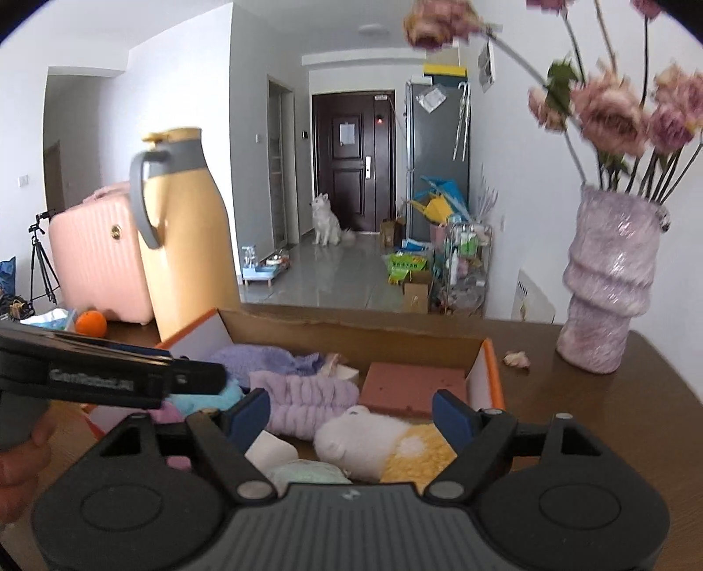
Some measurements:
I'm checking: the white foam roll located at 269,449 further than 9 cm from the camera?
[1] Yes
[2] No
1
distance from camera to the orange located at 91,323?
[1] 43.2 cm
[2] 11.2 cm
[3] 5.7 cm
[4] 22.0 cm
1
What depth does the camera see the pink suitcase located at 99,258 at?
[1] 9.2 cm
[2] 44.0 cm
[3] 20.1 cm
2
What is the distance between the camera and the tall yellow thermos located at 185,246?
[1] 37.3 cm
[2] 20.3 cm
1
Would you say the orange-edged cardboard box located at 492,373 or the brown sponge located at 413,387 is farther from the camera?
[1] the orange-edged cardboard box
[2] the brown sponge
2
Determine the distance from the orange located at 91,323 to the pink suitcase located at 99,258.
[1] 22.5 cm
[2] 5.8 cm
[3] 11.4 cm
3
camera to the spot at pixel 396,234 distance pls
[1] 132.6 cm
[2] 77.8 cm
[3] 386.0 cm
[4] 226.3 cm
3
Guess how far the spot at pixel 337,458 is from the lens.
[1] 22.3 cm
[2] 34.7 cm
1
